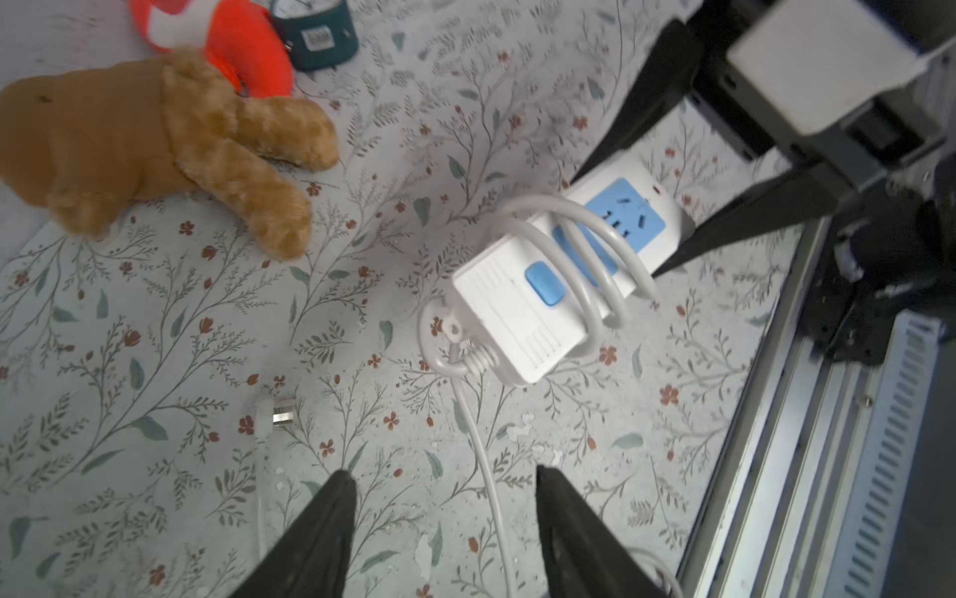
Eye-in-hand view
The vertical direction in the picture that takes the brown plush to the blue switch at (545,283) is down.
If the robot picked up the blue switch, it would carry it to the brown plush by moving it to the left in the frame.
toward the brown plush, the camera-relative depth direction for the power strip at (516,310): farther
